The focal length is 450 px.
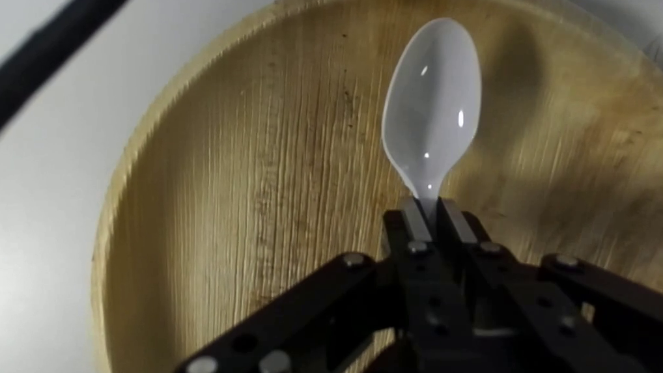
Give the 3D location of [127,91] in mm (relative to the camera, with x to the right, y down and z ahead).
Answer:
(-94, -44, 208)

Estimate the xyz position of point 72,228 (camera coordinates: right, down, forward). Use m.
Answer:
(-0.121, 0.020, 0.211)

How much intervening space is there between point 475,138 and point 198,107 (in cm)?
11.9

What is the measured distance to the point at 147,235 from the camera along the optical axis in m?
0.197

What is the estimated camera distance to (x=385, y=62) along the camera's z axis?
0.625 feet

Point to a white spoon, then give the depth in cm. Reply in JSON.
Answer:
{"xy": [432, 100], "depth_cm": 16.6}

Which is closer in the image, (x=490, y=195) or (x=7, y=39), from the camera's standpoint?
(x=490, y=195)

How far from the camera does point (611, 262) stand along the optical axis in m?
0.188

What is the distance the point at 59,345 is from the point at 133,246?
66 millimetres

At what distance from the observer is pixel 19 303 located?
0.214 meters

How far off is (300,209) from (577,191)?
119 mm

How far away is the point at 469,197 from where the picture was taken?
0.193 metres

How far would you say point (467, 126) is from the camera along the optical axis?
0.542 ft

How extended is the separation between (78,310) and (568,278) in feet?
0.676

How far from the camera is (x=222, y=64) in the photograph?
0.181m

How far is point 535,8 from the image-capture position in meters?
0.164

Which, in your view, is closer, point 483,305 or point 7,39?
point 483,305

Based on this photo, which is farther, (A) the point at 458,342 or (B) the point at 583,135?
(B) the point at 583,135
